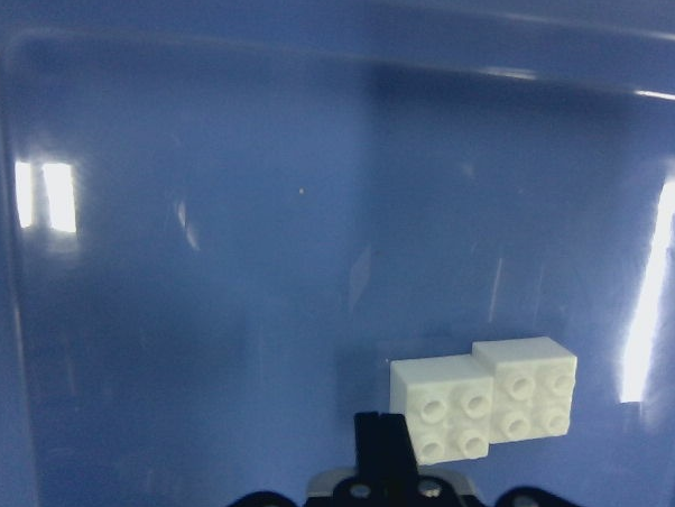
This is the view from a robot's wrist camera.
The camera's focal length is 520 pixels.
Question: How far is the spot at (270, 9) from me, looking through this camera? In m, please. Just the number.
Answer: 0.146

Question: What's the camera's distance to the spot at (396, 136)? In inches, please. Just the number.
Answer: 6.7

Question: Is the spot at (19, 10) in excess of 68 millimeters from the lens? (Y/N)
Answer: Y

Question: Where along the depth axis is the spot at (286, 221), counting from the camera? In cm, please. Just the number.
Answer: 16.9

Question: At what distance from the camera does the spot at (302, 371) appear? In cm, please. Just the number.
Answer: 18.3

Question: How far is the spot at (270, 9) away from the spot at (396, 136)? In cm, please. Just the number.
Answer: 5.4

